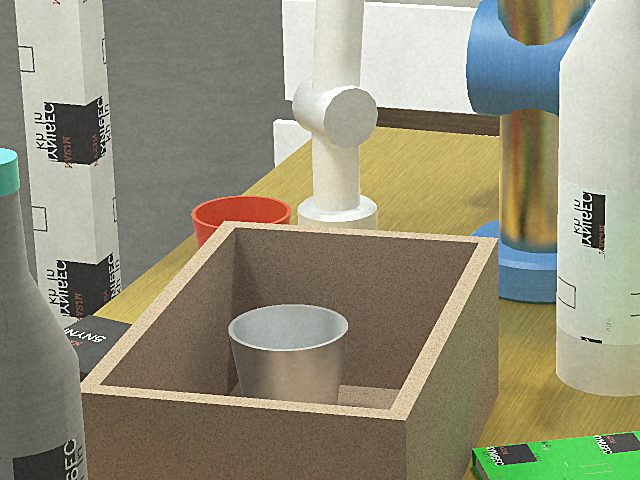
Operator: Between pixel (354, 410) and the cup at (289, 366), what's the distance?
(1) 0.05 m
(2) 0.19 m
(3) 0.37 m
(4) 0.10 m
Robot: 2
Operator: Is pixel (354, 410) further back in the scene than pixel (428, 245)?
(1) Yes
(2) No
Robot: 2
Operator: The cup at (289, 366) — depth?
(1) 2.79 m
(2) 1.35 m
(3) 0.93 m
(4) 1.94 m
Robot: 2
